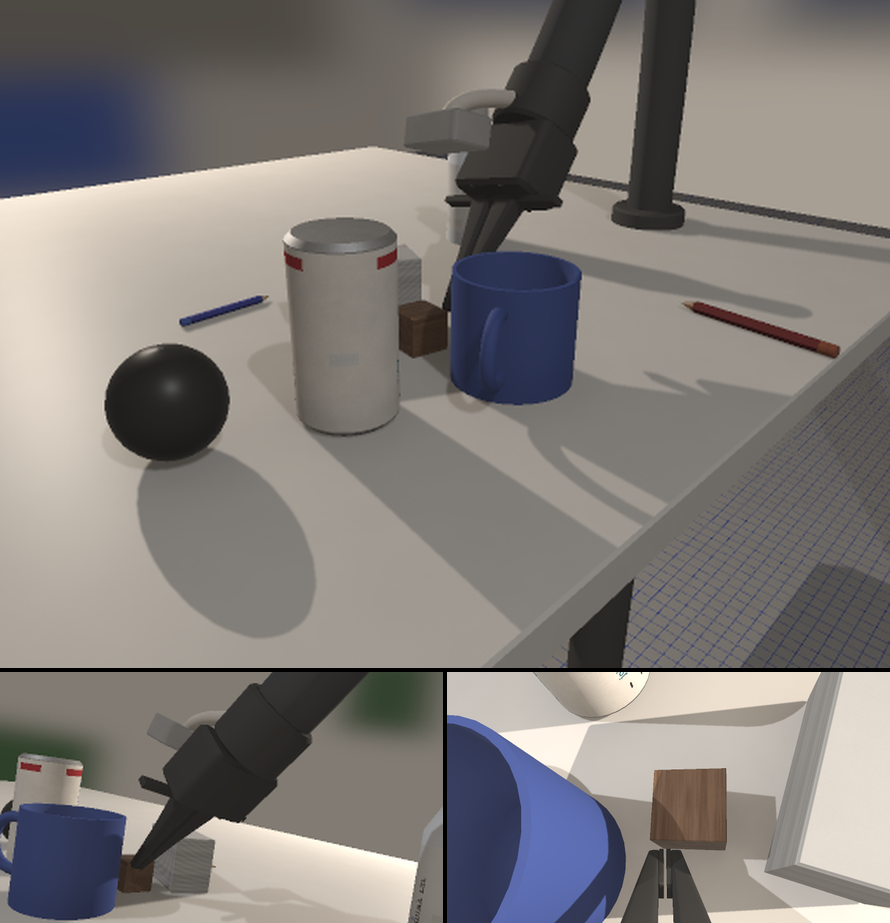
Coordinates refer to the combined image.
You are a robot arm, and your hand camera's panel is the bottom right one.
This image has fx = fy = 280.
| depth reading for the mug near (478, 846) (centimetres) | 15.4 |
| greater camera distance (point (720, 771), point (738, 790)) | point (738, 790) |
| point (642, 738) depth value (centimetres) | 16.8 |
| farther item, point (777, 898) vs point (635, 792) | point (635, 792) |
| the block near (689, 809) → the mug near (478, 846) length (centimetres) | 12.3 |
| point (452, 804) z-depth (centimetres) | 13.1 |
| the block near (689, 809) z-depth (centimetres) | 11.7 |
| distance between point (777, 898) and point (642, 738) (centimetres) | 11.3 |
